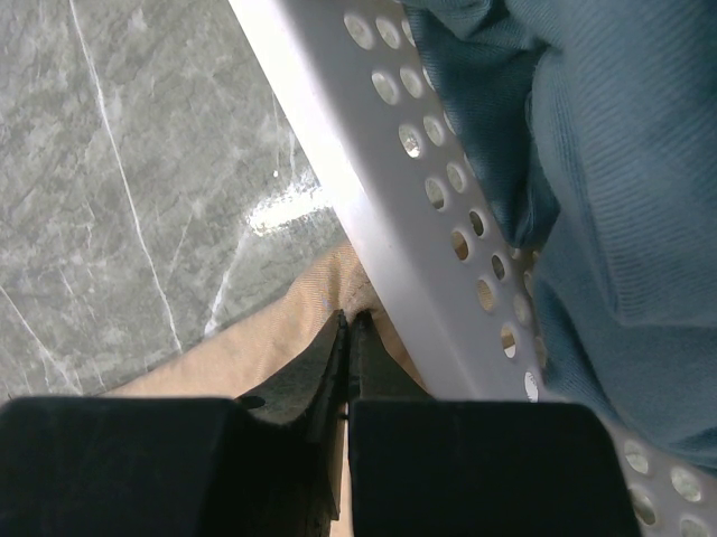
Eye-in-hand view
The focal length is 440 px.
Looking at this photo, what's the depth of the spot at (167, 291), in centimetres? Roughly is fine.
I'd say 23 cm.
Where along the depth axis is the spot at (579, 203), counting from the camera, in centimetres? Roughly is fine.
The spot at (579, 203) sits about 7 cm away.
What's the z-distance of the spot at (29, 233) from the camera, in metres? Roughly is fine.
0.26 m.
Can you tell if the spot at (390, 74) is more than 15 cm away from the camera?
Nope.
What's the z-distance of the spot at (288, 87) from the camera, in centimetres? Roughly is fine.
I'd say 7 cm.
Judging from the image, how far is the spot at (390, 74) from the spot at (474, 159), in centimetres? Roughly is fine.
I get 3 cm.
